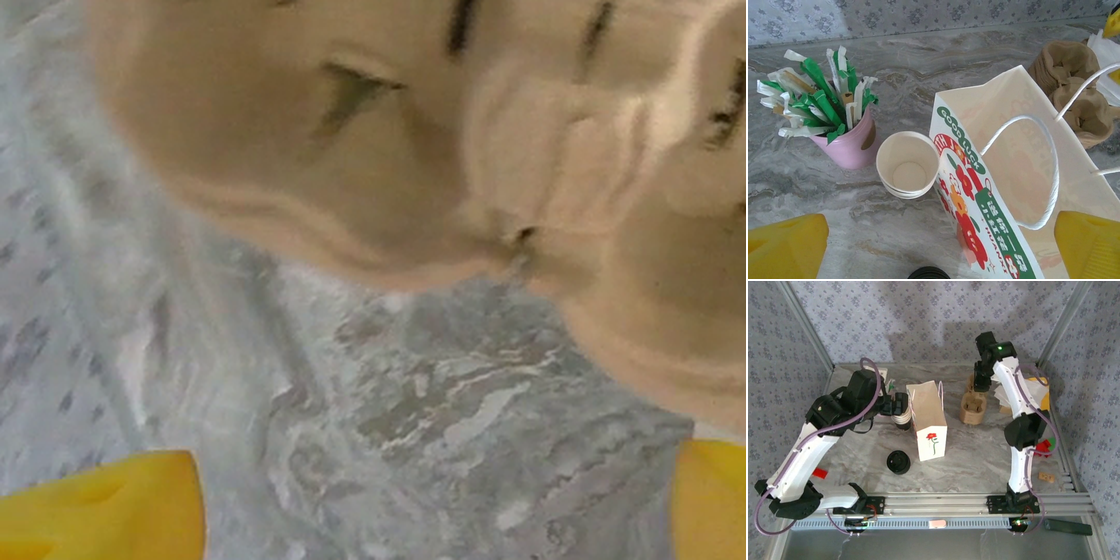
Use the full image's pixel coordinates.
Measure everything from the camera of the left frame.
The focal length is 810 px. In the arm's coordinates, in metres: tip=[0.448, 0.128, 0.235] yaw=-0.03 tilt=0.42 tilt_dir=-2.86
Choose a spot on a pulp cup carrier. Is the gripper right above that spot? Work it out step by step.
Pulp cup carrier: at (593, 98)
Spot straight below the gripper: (587, 175)
Error right in the image ≈ 0.000 m
Error up in the image ≈ 0.015 m
Image right, in the arm's axes = (cos(yaw), sin(yaw)) = (cos(-0.03), sin(-0.03)) = (1.000, -0.030)
Image up, in the arm's axes = (-sin(yaw), cos(yaw)) = (0.030, 1.000)
Move = error right × image right + error up × image up = 0.000 × (1.000, -0.030) + 0.015 × (0.030, 1.000) = (0.000, 0.015) m
Target = tip + move = (0.448, 0.128) + (0.000, 0.015) = (0.448, 0.143) m
Length of the move = √(0.000² + 0.015²) = 0.015 m
Lined up (within 0.02 m)? 0.015 < 0.02, so yes
